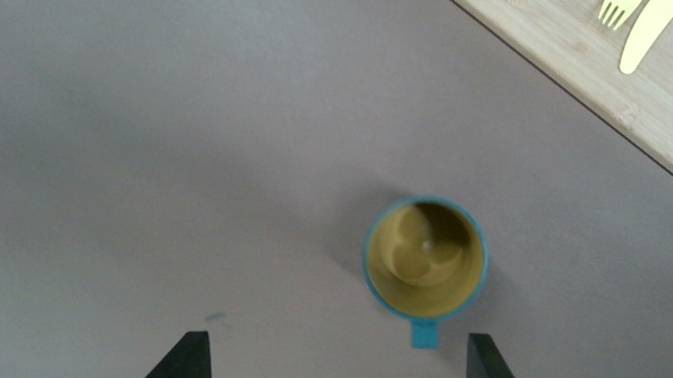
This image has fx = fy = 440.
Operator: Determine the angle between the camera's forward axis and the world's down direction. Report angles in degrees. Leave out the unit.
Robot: 11
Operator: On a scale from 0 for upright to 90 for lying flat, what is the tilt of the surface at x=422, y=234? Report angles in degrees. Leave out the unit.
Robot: 88
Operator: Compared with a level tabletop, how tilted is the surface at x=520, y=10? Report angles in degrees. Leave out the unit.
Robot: 1
